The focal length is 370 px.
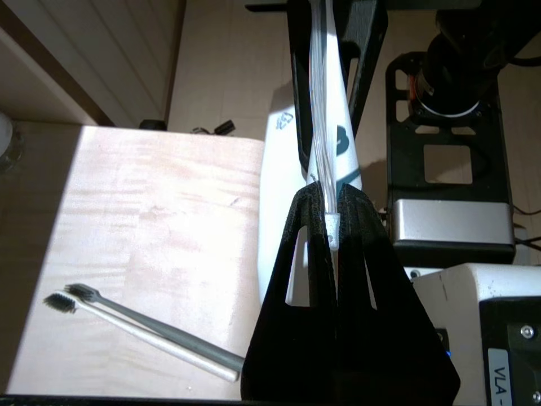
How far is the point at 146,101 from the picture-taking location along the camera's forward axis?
107.8cm

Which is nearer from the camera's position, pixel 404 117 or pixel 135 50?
pixel 404 117

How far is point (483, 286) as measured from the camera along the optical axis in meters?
0.195

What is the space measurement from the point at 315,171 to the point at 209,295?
0.746 feet

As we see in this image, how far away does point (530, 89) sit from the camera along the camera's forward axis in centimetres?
120.0

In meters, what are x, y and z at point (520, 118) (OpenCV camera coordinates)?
(0.840, -0.285, 1.171)

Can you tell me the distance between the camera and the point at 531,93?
1196 millimetres

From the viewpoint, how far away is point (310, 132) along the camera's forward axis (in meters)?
0.149

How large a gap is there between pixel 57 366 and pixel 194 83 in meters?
1.106

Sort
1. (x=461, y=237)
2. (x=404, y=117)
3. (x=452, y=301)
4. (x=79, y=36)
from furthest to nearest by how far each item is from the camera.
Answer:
(x=79, y=36) > (x=404, y=117) > (x=461, y=237) > (x=452, y=301)

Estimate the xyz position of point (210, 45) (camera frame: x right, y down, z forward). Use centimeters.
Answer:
(-20.8, -55.4, 132.2)

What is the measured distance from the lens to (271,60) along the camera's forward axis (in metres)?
1.297

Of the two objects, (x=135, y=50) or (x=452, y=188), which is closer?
(x=452, y=188)

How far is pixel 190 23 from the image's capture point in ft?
4.427

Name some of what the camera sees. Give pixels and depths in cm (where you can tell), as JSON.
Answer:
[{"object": "printed bag", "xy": [275, 225]}, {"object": "light wood table", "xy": [150, 192], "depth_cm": 36.5}]

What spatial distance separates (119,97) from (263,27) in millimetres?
662

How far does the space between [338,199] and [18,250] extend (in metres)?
0.346

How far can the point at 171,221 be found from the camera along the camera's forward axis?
1.164ft
